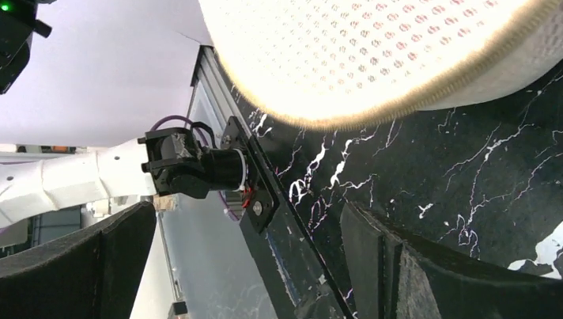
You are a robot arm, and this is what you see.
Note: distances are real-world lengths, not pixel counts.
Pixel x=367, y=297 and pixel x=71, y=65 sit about 0.685 meters from each other.
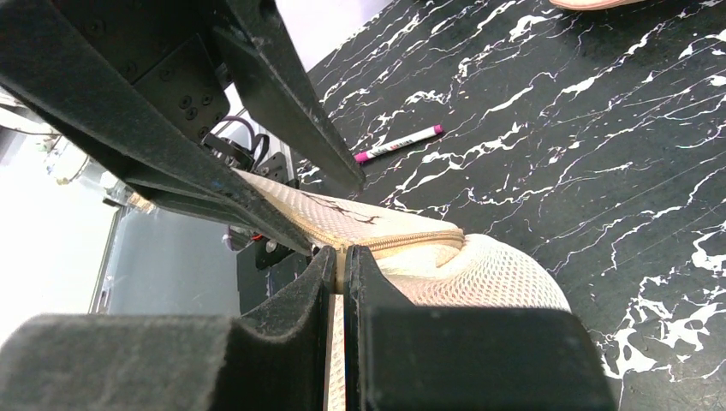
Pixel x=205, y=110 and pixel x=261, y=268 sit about 0.370 meters from each other.
